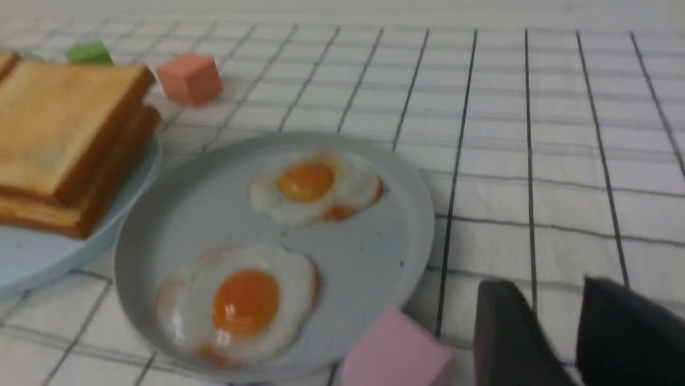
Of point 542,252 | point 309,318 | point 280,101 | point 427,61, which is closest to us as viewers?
point 309,318

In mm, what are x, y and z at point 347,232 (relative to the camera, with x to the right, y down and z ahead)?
(-3, 19, 295)

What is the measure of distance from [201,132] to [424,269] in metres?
0.23

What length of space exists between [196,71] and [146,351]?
0.802ft

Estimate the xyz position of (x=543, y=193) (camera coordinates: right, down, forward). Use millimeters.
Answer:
(121, -5, 309)

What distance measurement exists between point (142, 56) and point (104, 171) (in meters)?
0.22

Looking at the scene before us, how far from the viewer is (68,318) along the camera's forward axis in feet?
0.88

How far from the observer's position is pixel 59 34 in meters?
0.55

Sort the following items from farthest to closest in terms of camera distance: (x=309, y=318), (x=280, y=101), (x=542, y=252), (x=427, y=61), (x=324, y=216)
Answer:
(x=427, y=61), (x=280, y=101), (x=324, y=216), (x=542, y=252), (x=309, y=318)

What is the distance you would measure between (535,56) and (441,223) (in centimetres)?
22.9

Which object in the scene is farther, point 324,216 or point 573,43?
point 573,43

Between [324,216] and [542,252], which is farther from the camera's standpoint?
[324,216]

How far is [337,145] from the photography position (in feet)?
1.13

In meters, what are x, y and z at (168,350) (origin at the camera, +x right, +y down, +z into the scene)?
(-0.087, 0.070, 0.231)

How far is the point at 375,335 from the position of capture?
0.681 feet

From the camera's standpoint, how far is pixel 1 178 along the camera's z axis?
297 millimetres

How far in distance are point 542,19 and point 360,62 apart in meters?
0.19

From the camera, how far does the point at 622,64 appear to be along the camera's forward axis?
0.42 metres

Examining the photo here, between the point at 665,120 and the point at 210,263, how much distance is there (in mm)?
334

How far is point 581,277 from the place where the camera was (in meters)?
0.26

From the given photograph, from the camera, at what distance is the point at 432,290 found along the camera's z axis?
0.858 ft

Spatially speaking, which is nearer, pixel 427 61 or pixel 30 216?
pixel 30 216

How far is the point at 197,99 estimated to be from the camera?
415 millimetres
